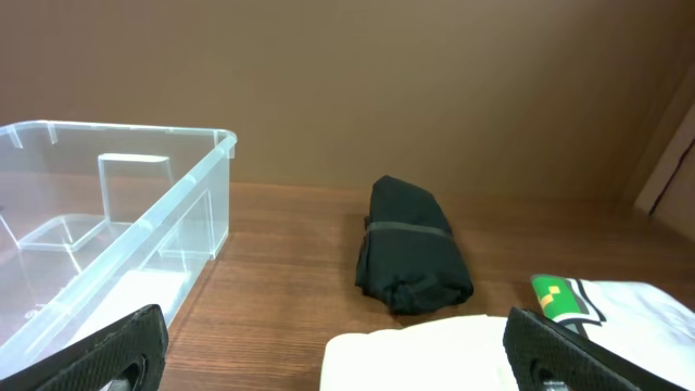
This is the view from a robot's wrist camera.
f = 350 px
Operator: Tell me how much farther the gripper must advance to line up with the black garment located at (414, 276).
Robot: Approx. 20.9 cm.
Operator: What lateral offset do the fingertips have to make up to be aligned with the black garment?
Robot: It's 6.7 cm to the right.
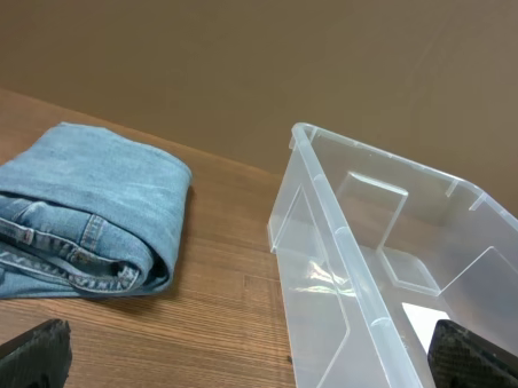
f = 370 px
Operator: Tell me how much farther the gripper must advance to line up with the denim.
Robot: Approx. 17.3 cm.
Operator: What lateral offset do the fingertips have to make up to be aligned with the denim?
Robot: It's 14.4 cm to the left.
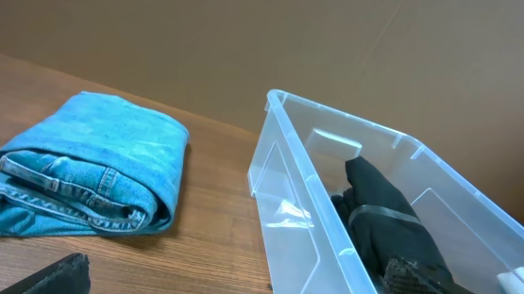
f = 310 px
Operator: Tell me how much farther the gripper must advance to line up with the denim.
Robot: Approx. 17.3 cm.
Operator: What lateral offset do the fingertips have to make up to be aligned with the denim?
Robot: It's 14.4 cm to the left.
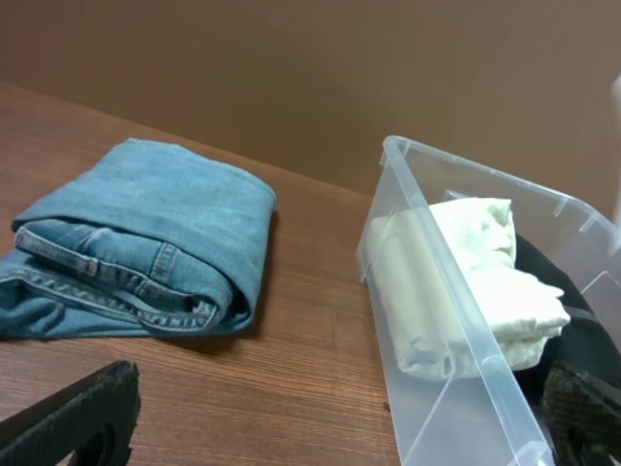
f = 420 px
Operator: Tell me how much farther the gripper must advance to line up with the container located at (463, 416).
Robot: Approx. 8.3 cm.
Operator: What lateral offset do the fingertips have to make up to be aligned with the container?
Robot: It's 6.1 cm to the right.
